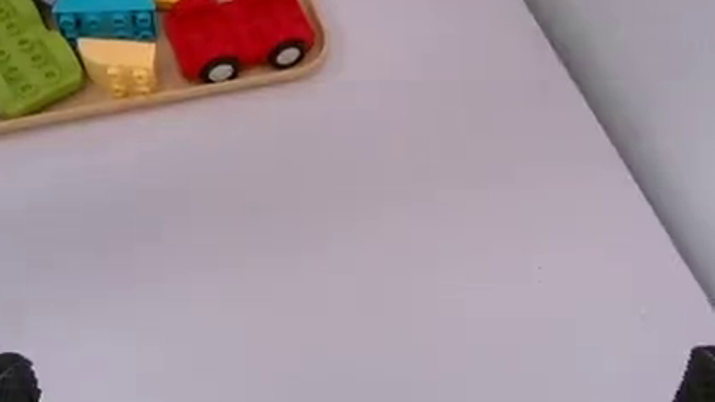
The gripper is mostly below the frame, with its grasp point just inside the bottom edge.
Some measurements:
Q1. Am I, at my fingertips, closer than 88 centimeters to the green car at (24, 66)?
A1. Yes

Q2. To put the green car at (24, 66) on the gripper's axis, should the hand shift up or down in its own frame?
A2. Down

